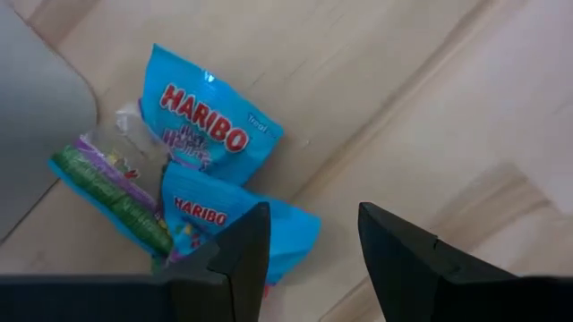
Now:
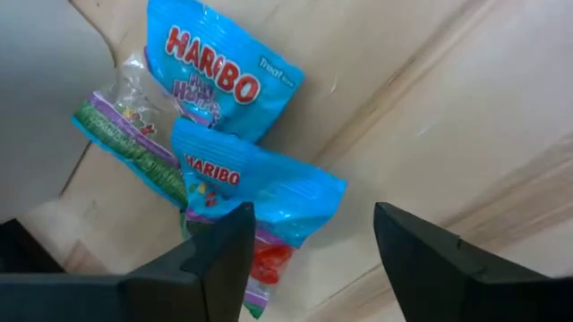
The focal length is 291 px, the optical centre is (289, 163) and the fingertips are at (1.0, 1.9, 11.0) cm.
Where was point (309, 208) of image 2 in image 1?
[290, 243]
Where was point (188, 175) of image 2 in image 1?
[172, 218]
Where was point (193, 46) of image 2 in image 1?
[188, 101]
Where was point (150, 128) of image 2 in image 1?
[134, 173]
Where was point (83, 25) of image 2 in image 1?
[71, 74]
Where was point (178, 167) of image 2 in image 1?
[156, 211]
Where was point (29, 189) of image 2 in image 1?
out of view
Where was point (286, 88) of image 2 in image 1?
[269, 140]
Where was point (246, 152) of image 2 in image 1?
[234, 194]
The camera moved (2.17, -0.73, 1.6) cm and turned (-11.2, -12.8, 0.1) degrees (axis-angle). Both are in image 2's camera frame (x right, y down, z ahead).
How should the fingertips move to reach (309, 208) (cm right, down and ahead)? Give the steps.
Same point in image 1: (290, 243)
Lens distortion: small
With the camera's turn undone = (290, 243) rotated by (11.2, 12.8, -0.1) degrees = (355, 185)
Disparity in x = 355 - 309 = 46 px
Pixels from centre = 355 - 289 = 66 px
Depth = (focal length * move right - pixels from centre * move ahead) / disparity = (291 * 2.17 - 66 * 1.6) / 46 = (631.47 - 105.6) / 46 = 525.87 / 46 = 11.4 cm
Right of the camera = (x - centre x) * depth / focal length = (309 - 289) * 11.4 / 291 = 0.8 cm
Down from the camera = (y - centre y) * depth / focal length = (208 - 163) * 11.4 / 291 = 1.8 cm
From the fingertips = (right, down, depth) - fingertips = (0.8, 1.8, 11.4) - (1.0, 1.9, 11.0) = (-0.2, -0.1, 0.4) cm
Would closing now pinch that exact spot? yes
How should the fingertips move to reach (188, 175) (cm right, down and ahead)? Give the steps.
Same point in image 1: (172, 218)
Lens distortion: small
With the camera's turn undone = (172, 218) rotated by (11.2, 12.8, -0.1) degrees = (244, 159)
Disparity in x = 244 - 188 = 56 px
Pixels from centre = 244 - 289 = -45 px
Depth = (focal length * move right - pixels from centre * move ahead) / disparity = (291 * 2.17 - (-45) * 1.6) / 56 = (631.47 - (-72)) / 56 = 703.47 / 56 = 12.6 cm
Right of the camera = (x - centre x) * depth / focal length = (188 - 289) * 12.6 / 291 = -4.4 cm
Down from the camera = (y - centre y) * depth / focal length = (175 - 163) * 12.6 / 291 = 0.5 cm
From the fingertips = (right, down, depth) - fingertips = (-4.4, 0.5, 12.6) - (1.0, 1.9, 11.0) = (-5.4, -1.4, 1.6) cm
Would closing now pinch that exact spot? no
